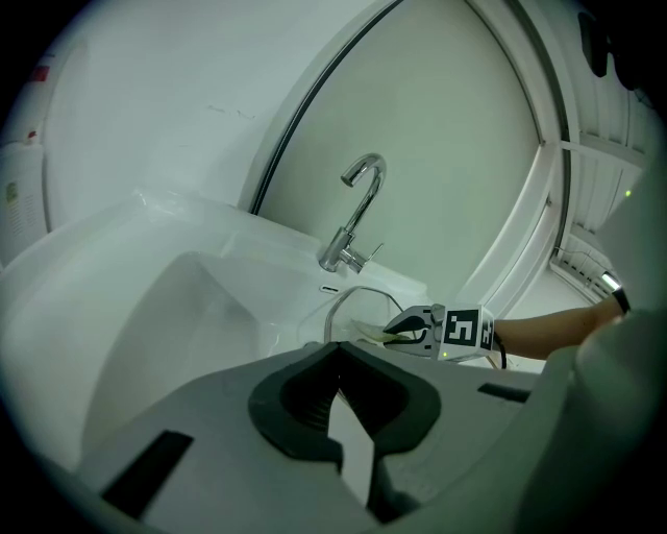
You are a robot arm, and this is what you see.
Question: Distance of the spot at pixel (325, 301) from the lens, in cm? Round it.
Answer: Around 37 cm.

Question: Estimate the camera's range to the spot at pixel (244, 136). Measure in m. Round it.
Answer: About 0.24 m.

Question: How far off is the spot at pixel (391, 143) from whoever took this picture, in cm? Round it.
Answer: It's 45 cm away.

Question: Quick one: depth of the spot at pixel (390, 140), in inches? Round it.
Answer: About 17 in from the camera.

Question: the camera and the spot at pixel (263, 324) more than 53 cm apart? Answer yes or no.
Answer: no

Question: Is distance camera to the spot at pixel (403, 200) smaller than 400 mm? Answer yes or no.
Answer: no

